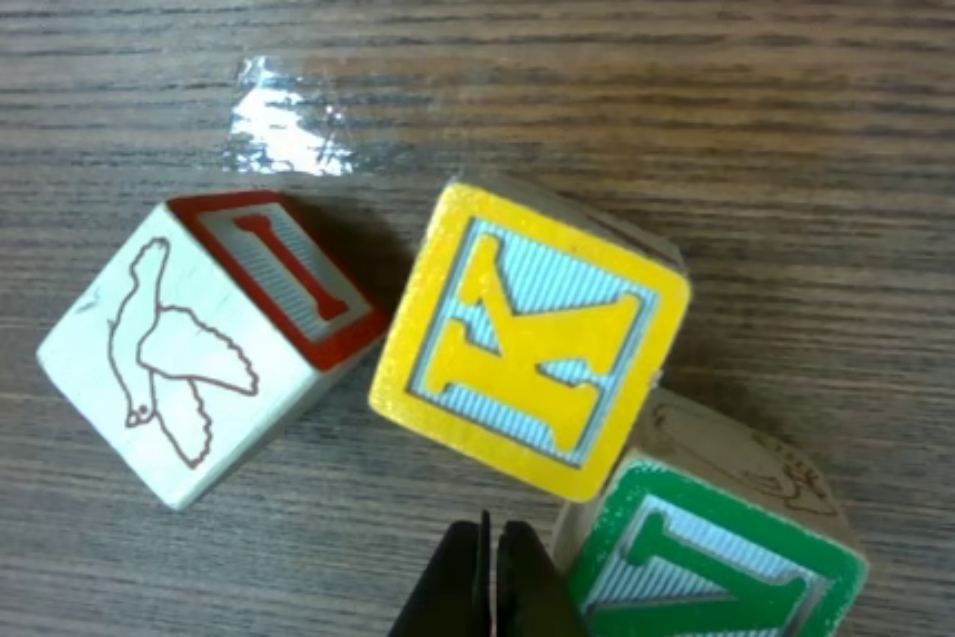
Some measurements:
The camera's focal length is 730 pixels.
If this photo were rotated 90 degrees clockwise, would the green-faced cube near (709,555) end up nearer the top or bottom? bottom
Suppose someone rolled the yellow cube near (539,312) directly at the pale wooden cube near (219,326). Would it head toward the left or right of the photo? left
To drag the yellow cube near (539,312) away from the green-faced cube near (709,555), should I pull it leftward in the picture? yes
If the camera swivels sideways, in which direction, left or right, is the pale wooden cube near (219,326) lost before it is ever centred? right
